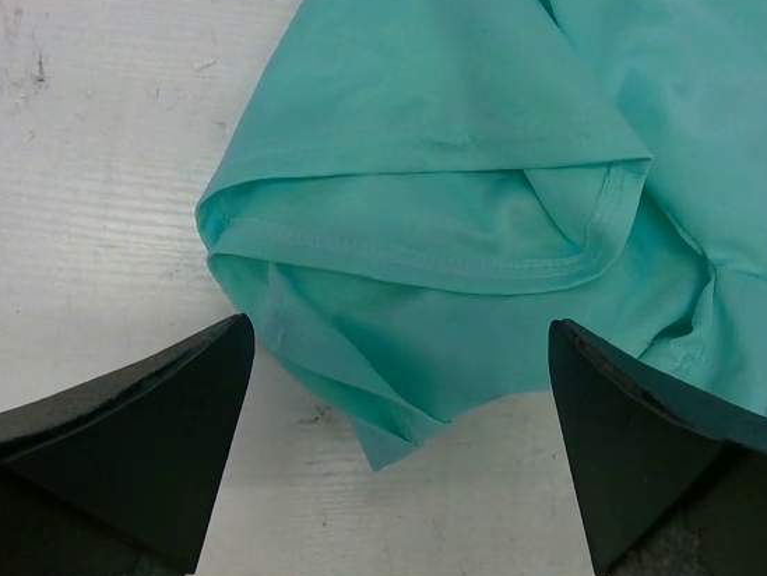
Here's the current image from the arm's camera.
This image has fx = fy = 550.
the sea-green cloth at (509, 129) side relative to gripper (left/right)	right
forward distance from fingertips along the tool axis to the sea-green cloth (mm)	111
